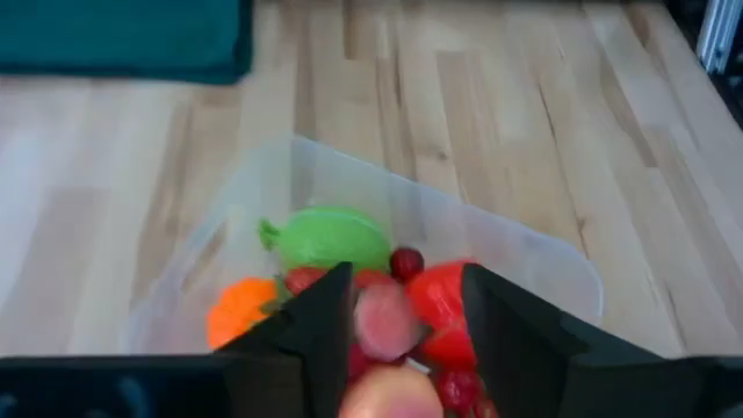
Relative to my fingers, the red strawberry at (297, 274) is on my left.
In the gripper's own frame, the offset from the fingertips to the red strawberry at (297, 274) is 2.1 inches to the left, 2.0 inches down and 3.6 inches forward.
